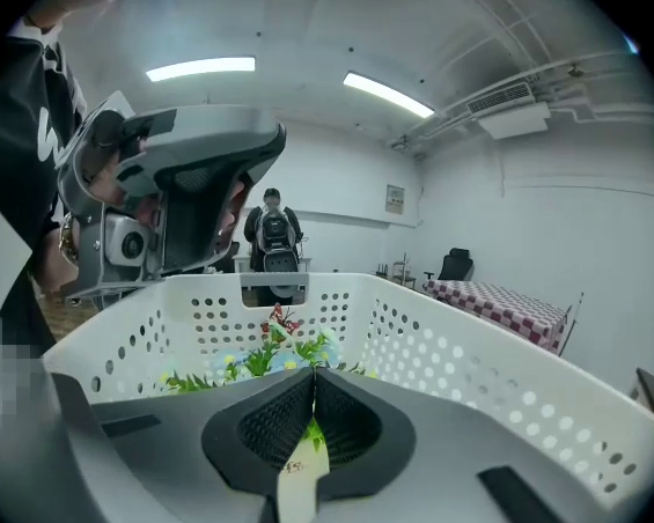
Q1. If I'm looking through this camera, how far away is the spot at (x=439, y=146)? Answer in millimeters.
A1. About 3011 mm.

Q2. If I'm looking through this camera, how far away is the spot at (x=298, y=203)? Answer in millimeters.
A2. About 3008 mm.

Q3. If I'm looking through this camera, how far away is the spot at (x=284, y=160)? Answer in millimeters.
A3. About 2800 mm.

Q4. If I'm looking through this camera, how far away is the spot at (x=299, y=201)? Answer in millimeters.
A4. About 3008 mm.

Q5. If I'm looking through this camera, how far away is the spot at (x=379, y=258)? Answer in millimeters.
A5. About 3703 mm.

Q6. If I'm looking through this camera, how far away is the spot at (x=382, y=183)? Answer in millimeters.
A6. About 3389 mm.

